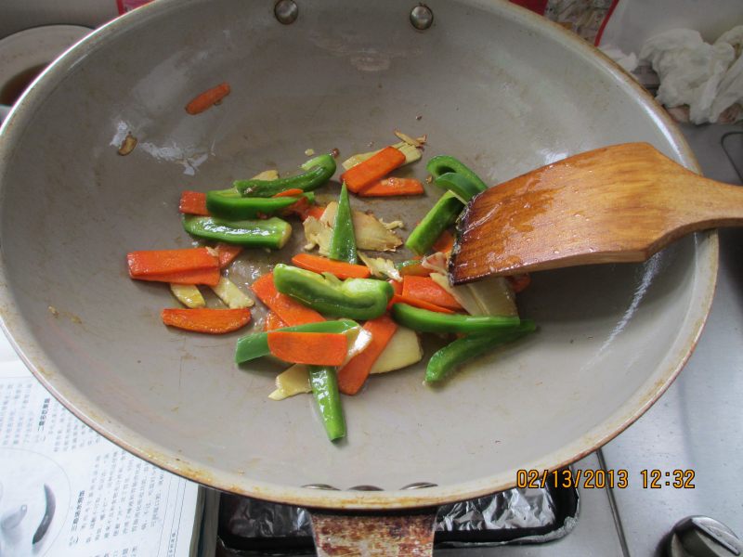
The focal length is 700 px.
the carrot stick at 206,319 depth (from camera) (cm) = 35
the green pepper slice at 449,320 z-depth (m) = 0.35
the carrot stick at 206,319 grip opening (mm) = 12
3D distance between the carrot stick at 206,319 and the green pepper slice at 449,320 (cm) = 12
